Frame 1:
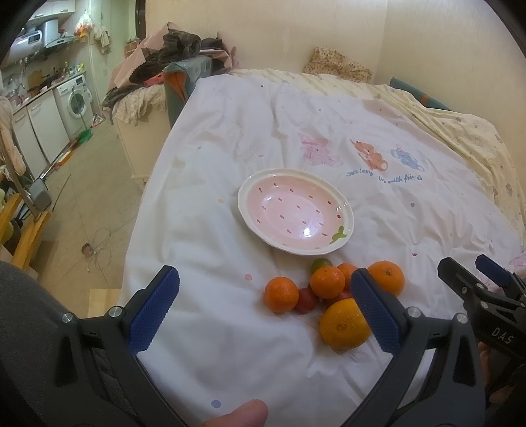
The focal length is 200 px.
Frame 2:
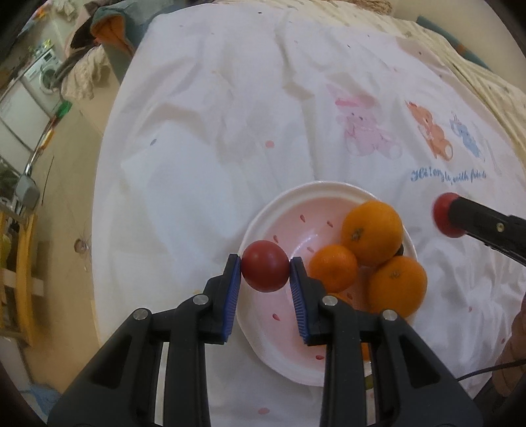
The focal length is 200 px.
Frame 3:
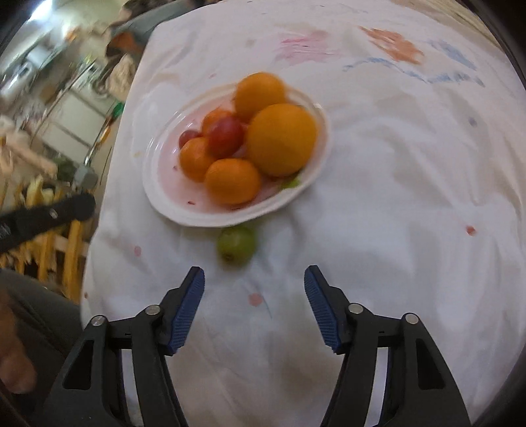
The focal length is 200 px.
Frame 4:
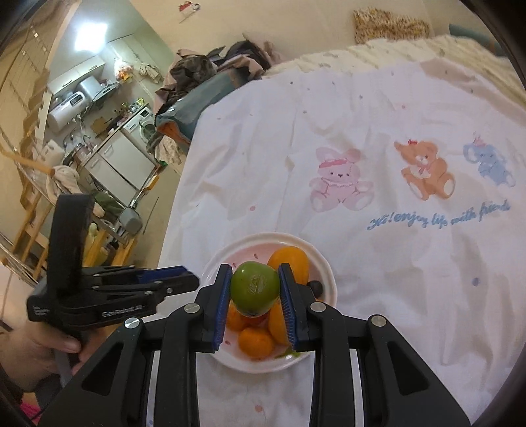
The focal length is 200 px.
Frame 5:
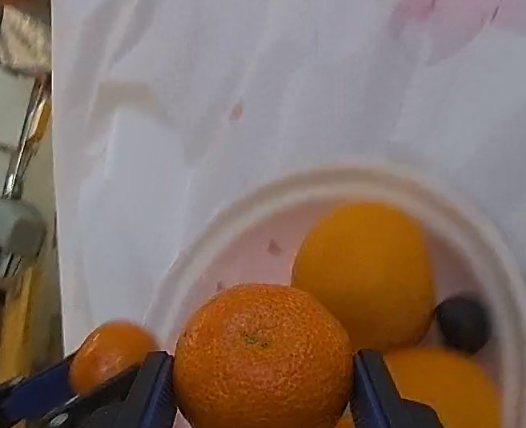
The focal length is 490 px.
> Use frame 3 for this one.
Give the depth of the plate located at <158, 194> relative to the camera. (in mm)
178
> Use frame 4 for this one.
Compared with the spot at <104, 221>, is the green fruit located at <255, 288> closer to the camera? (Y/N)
Y
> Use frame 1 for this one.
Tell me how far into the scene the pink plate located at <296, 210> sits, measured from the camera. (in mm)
355
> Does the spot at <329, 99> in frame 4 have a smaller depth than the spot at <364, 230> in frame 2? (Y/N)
N
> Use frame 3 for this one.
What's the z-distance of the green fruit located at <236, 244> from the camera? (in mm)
144
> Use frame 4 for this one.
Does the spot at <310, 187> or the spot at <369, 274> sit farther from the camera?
spot at <310, 187>
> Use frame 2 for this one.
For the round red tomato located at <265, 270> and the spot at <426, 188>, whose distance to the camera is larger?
spot at <426, 188>
